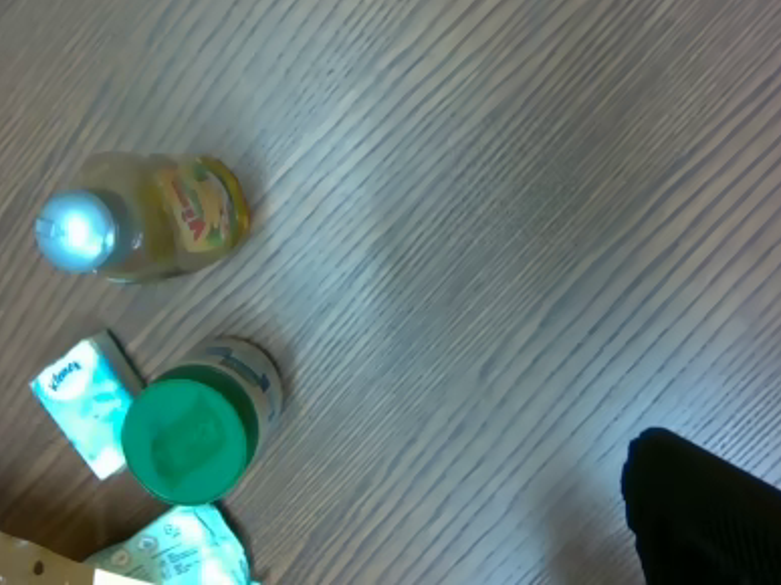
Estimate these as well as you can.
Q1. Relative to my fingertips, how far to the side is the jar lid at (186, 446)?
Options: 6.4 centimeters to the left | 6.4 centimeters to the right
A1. 6.4 centimeters to the left

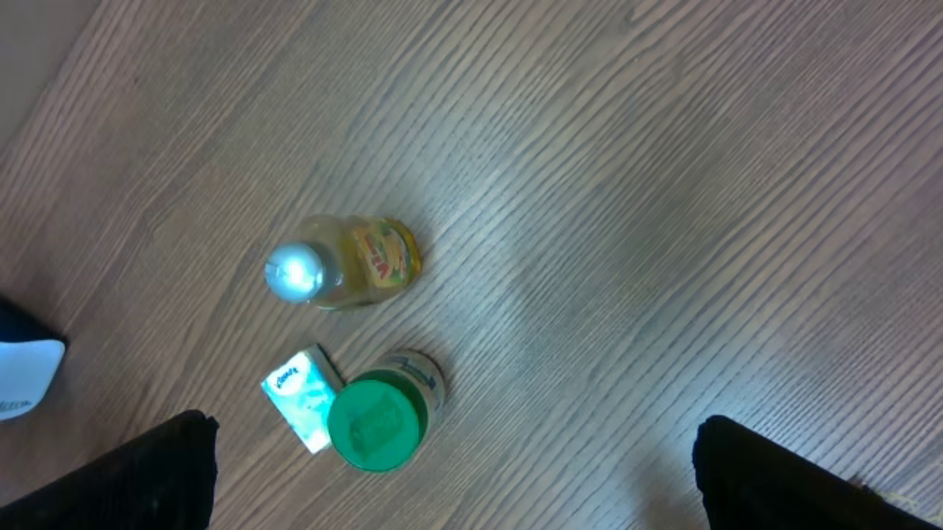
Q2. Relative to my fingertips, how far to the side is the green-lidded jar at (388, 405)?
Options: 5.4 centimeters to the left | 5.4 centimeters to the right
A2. 5.4 centimeters to the left

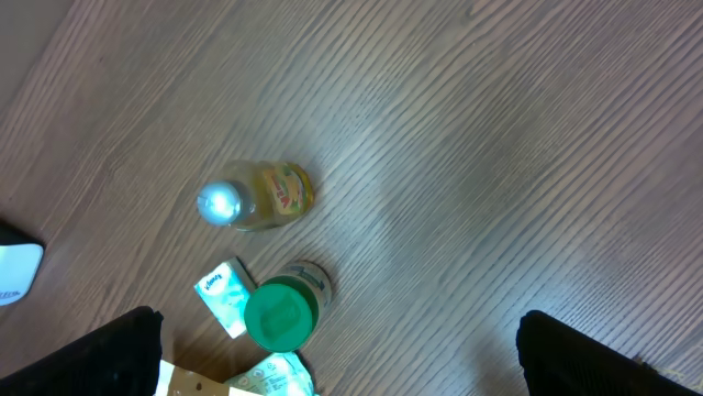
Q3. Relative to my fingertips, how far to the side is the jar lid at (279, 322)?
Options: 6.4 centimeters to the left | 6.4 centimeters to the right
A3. 6.4 centimeters to the left

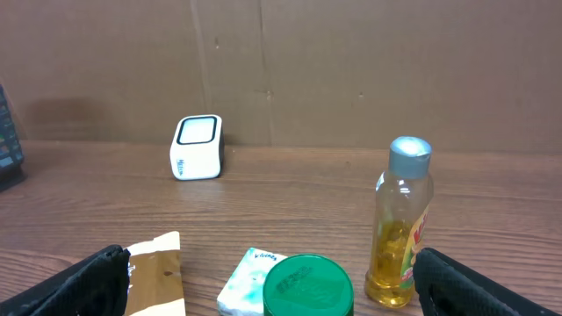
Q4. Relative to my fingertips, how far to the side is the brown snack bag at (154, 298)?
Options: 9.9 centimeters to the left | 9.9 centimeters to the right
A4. 9.9 centimeters to the left

